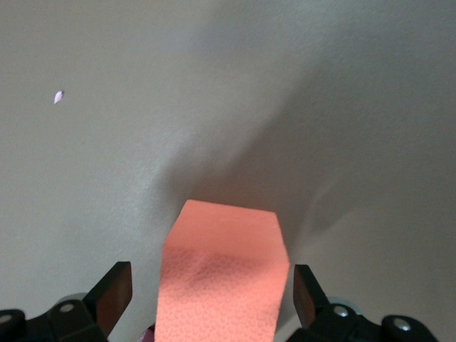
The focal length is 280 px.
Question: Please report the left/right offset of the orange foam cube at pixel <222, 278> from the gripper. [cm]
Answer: 0.7 to the right

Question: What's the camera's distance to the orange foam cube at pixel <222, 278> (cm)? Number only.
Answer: 13.0

